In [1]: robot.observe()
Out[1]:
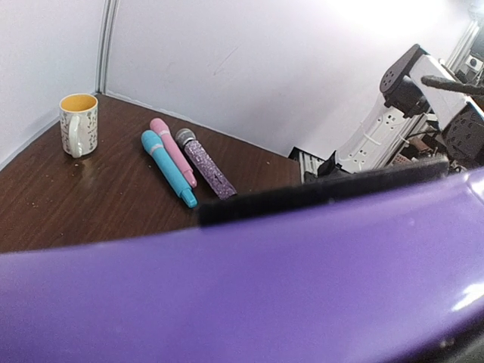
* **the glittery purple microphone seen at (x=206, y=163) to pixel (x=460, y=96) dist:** 502 millimeters
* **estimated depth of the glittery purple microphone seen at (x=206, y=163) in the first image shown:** 574 millimeters
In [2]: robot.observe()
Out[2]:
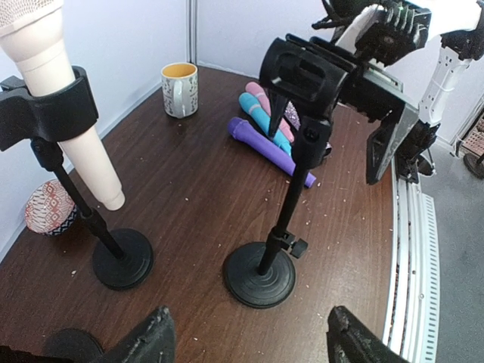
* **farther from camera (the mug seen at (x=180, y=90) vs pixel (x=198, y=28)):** pixel (x=198, y=28)
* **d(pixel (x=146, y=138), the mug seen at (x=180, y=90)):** 140 millimeters
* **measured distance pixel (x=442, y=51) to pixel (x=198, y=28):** 759 millimeters
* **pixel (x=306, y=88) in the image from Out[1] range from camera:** 706 millimeters
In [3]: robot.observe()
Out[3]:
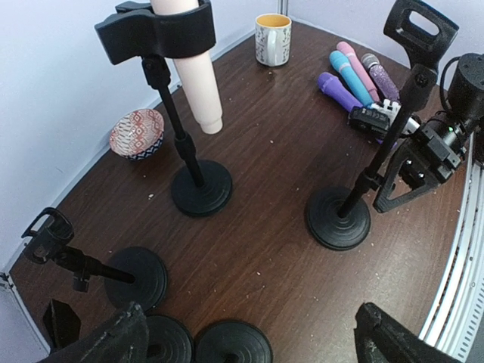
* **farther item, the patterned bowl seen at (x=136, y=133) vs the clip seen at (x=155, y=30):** the patterned bowl
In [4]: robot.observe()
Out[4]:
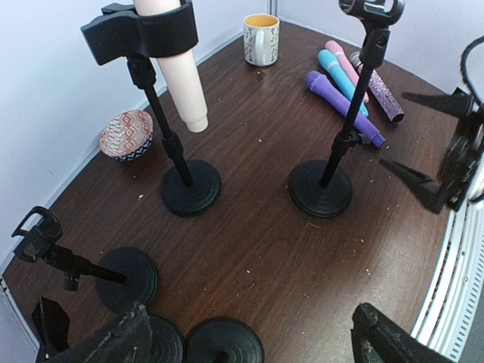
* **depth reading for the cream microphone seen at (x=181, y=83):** 216 millimeters
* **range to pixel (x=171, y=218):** 421 millimeters
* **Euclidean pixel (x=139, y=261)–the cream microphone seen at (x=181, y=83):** 284 millimeters
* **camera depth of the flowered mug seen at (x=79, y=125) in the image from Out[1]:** 432 millimeters
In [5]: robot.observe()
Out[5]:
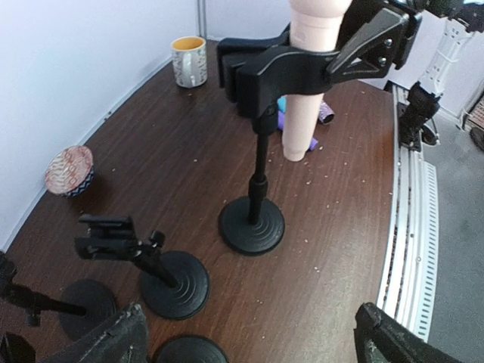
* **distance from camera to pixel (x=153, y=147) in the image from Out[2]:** 545 millimeters
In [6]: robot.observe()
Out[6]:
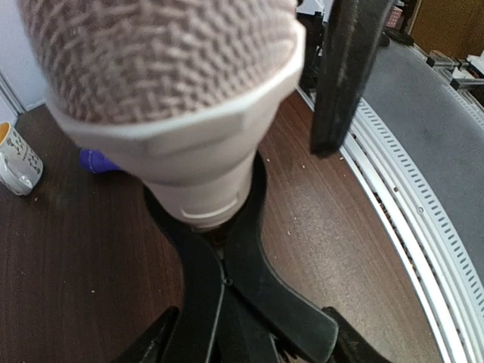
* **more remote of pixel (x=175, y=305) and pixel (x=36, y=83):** pixel (x=36, y=83)
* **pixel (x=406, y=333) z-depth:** 248 millimeters
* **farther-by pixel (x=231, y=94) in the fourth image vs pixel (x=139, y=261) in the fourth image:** 192 millimeters
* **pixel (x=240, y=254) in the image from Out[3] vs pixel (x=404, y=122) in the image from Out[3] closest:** pixel (x=404, y=122) in the image from Out[3]
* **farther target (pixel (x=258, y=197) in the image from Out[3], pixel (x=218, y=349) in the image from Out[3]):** pixel (x=258, y=197) in the image from Out[3]
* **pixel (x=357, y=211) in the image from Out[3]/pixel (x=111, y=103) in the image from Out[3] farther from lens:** pixel (x=111, y=103) in the image from Out[3]
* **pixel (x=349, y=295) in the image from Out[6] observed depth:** 281 millimeters
